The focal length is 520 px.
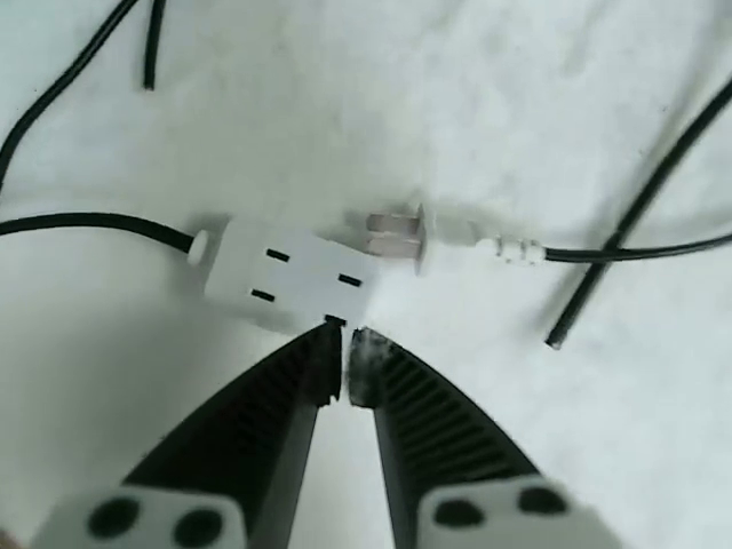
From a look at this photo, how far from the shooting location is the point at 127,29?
160mm

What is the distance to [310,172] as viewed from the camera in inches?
6.46

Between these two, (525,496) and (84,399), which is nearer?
(525,496)

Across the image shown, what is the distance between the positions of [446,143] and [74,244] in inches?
4.73

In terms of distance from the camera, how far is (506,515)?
7.3 centimetres

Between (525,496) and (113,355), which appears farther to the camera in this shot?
(113,355)

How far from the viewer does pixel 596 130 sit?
0.548 feet

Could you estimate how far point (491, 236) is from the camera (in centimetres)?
16.7

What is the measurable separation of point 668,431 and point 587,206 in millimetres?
79

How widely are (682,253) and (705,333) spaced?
28 millimetres

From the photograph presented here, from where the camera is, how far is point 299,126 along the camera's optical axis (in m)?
0.163

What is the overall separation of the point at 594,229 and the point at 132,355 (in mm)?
152

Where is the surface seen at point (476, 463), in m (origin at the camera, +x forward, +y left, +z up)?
(0.087, -0.020, -0.033)

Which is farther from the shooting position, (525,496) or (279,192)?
(279,192)

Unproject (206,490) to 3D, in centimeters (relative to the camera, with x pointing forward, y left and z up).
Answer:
(8.0, 2.4, -3.4)

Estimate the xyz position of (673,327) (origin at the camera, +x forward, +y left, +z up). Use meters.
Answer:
(0.170, -0.102, -0.020)

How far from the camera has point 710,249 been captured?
17.0cm

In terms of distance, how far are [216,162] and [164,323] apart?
0.053 m

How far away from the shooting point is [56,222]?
6.23 inches

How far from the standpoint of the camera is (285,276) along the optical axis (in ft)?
0.513
